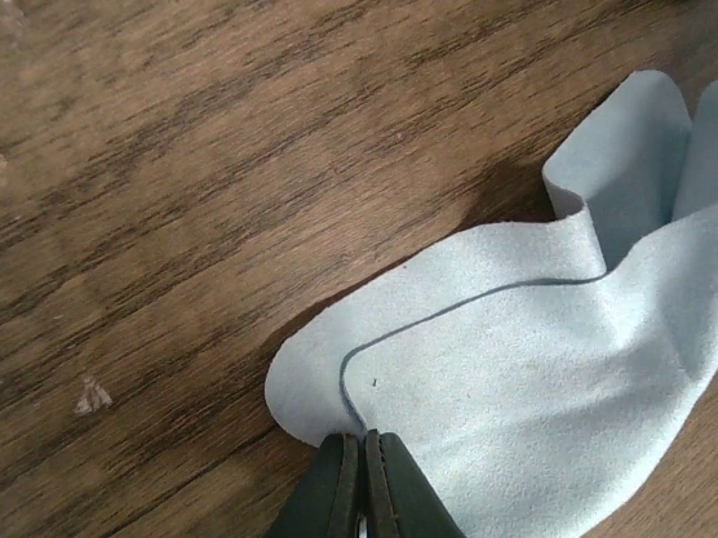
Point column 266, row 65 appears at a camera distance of 8 centimetres.
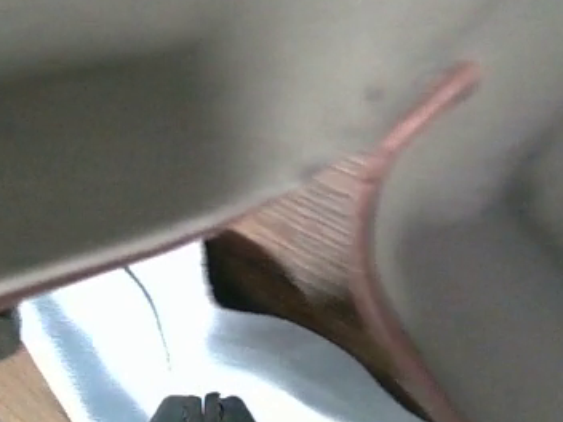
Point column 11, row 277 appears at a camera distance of 6 centimetres.
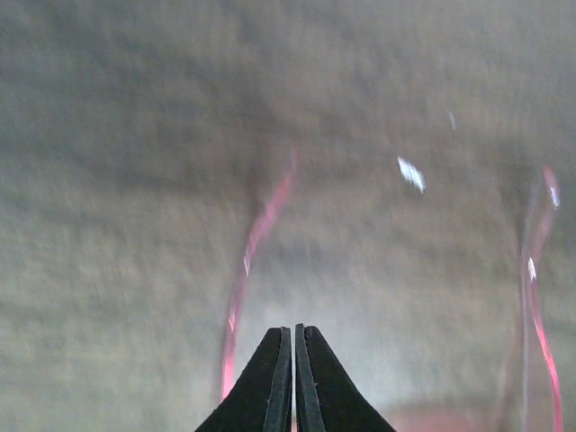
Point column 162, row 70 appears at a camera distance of 13 centimetres.
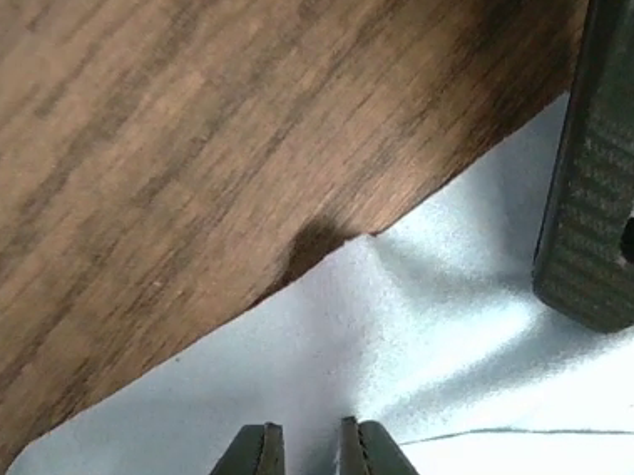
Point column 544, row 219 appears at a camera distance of 10 centimetres.
